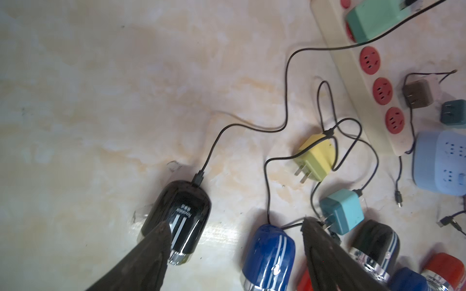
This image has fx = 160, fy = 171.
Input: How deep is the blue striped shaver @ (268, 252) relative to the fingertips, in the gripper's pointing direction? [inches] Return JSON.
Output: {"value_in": 1.8}
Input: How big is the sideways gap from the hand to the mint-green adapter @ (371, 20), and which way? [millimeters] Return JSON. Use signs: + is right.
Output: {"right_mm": 160}
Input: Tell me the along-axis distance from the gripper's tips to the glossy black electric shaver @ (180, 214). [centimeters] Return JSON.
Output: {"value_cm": 4.5}
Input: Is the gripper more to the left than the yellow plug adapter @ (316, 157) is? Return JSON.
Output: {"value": true}
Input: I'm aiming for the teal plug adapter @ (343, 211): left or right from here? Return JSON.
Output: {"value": "right"}
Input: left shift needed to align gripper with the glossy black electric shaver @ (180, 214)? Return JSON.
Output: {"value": true}
